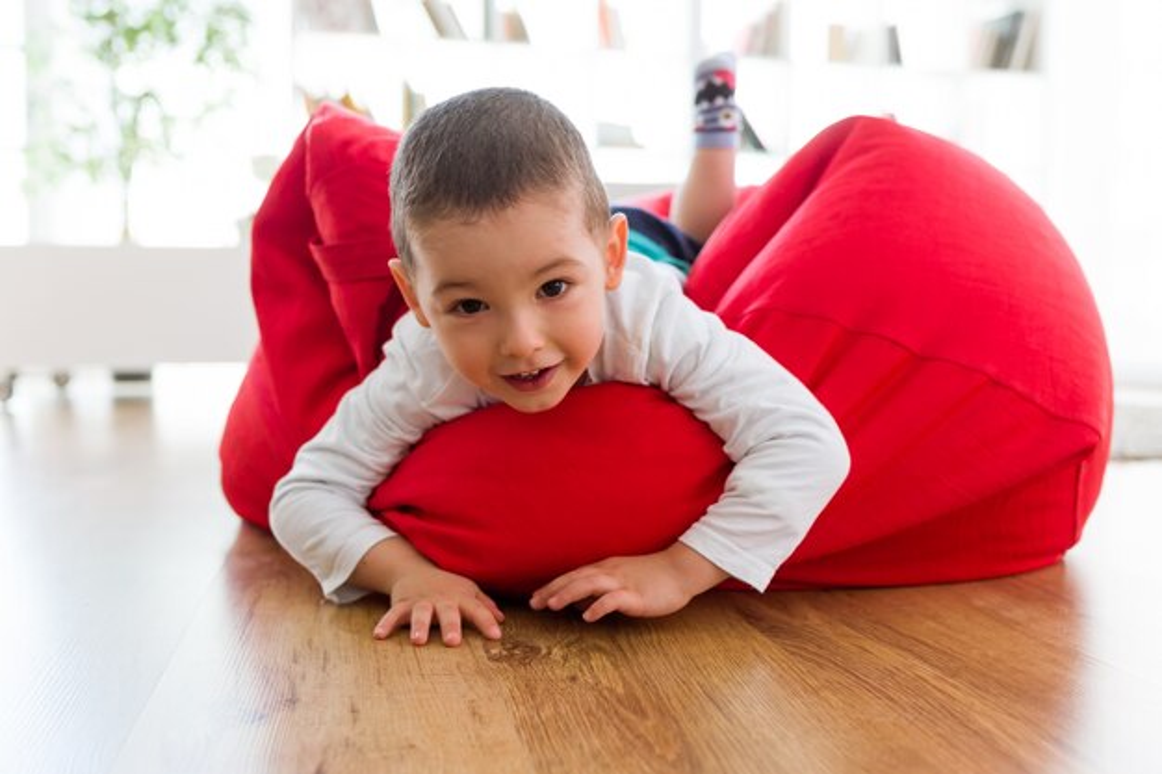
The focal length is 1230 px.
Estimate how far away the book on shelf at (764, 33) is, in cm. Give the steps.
Opposite edges: (778, 1), (778, 58)
True span ≈ 20.3 cm
Apparent span = 58 − 1 = 57 px
Distance = focal length × true span ÷ apparent span = 1230 × 20.3 ÷ 57 = 438.1 cm
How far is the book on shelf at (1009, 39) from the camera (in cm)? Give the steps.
Opposite edges: (1014, 8), (1013, 71)
True span ≈ 22.9 cm
Apparent span = √((1014 − 1013)² + (71 − 8)²) = 63 px
Distance = focal length × true span ÷ apparent span = 1230 × 22.9 ÷ 63 = 447.1 cm
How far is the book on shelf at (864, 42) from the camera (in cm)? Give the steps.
Opposite edges: (827, 44), (900, 45)
True span ≈ 26.3 cm
Apparent span = √((900 − 827)² + (45 − 44)²) = 73 px
Distance = focal length × true span ÷ apparent span = 1230 × 26.3 ÷ 73 = 443.1 cm
